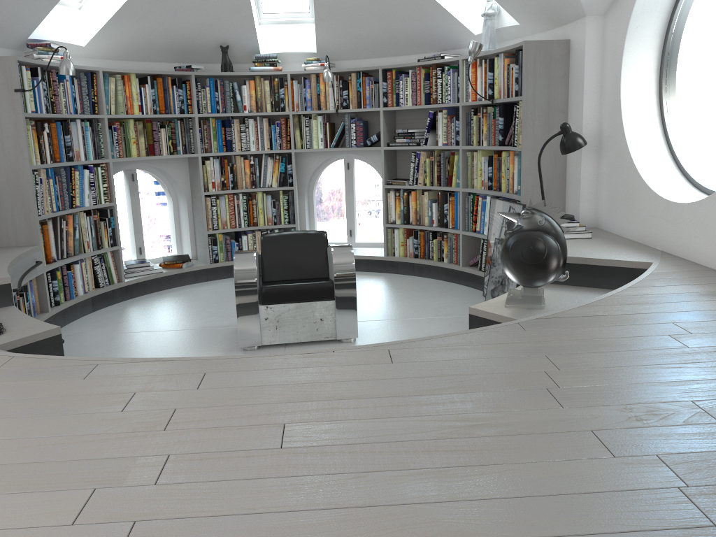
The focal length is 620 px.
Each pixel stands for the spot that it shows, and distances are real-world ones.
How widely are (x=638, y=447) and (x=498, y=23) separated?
4495mm

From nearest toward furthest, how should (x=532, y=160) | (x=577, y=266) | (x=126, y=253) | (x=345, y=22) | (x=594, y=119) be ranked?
(x=577, y=266) → (x=594, y=119) → (x=532, y=160) → (x=345, y=22) → (x=126, y=253)

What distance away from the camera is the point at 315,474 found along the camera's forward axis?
55.3 inches

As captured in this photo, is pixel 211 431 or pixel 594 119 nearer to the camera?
pixel 211 431

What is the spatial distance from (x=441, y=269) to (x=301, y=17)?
290 cm

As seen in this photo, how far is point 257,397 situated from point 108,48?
477cm

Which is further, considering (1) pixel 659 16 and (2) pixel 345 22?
(2) pixel 345 22

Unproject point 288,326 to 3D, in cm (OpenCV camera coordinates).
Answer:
(-48, 52, 423)

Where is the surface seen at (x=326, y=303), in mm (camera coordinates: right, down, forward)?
(-213, 364, 4241)

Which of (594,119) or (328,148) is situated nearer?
(594,119)

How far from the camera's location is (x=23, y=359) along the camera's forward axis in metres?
2.22

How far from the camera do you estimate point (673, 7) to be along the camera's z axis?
12.8ft

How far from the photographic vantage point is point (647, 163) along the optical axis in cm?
394

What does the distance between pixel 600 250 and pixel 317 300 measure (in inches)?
72.5

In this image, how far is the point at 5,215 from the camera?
15.0 ft

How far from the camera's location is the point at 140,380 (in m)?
1.98

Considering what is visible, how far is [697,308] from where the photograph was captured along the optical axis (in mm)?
2525

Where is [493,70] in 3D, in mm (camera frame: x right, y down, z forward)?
(1119, -1480, 5127)

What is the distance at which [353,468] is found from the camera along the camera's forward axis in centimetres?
143

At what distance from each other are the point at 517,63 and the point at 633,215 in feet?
5.01

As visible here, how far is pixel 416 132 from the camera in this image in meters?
6.00

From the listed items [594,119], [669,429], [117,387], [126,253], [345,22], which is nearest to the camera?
[669,429]

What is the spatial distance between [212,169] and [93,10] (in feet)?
5.69
